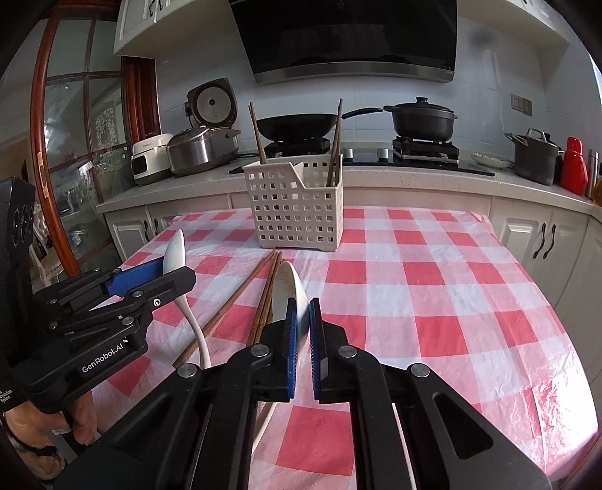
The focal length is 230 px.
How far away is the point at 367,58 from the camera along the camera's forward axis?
2.280 feet

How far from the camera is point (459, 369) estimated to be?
0.162 metres

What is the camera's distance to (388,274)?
309 millimetres

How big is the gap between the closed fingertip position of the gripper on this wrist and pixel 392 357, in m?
0.125

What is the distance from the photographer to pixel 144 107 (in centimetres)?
101.1

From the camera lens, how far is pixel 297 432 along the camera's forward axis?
14.0cm

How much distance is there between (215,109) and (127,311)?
45.75 inches

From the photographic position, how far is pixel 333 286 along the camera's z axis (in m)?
0.299

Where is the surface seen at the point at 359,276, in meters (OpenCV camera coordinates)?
(0.079, 0.037, 0.314)

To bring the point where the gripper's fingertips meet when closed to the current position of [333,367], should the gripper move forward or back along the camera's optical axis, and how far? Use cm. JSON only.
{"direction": "back", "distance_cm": 5.3}

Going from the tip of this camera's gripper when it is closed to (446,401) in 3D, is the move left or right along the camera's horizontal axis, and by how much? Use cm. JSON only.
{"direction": "right", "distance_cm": 4.5}

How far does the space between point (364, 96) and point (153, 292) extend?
3.667ft

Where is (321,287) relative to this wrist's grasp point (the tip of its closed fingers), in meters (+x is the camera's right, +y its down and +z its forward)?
(0.023, 0.013, 0.172)

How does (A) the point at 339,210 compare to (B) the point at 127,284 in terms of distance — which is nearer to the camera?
(B) the point at 127,284

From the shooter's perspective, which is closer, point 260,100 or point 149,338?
point 149,338

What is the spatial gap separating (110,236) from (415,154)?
1547mm

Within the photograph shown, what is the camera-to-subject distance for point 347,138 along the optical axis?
99.9cm

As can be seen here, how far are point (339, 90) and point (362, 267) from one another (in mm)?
947

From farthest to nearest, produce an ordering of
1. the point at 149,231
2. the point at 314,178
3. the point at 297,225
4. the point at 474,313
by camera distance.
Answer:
the point at 149,231, the point at 314,178, the point at 297,225, the point at 474,313

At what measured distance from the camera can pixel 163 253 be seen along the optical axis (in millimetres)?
441

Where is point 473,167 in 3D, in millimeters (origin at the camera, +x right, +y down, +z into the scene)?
(515, -245, 530)

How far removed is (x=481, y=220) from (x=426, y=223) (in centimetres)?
17.0

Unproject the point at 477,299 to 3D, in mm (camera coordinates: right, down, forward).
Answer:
(227, 65, 235)

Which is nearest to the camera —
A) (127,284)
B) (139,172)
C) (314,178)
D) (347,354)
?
(347,354)

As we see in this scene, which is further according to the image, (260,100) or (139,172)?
(260,100)

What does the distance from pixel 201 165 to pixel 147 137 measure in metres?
0.412

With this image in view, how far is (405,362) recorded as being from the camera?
185 millimetres
